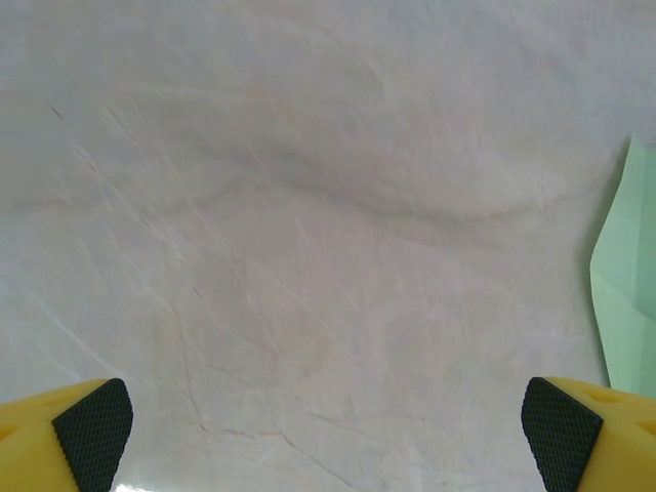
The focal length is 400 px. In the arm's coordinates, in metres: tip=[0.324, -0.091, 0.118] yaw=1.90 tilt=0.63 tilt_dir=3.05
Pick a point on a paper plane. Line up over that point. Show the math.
Paper plane: pixel (627, 297)
Going straight down, the gripper lands at: (263, 345)
Gap right in the picture: about 0.223 m
Gap up in the picture: about 0.019 m
Picture right, in the arm's axes = (cos(yaw), sin(yaw)) = (cos(1.90), sin(1.90)) = (-0.323, 0.946)
Picture up, in the arm's axes = (-sin(yaw), cos(yaw)) = (-0.946, -0.323)
Move = gap right * picture right + gap up * picture up = 0.223 * (-0.323, 0.946) + 0.019 * (-0.946, -0.323) = (-0.090, 0.205) m
Target = tip + move = (0.324, -0.091) + (-0.090, 0.205) = (0.234, 0.114) m
Distance to move = sqrt((-0.090)^2 + 0.205^2) = 0.224 m
Lined up to begin with (within 0.02 m)? 0.224 >= 0.02, so no
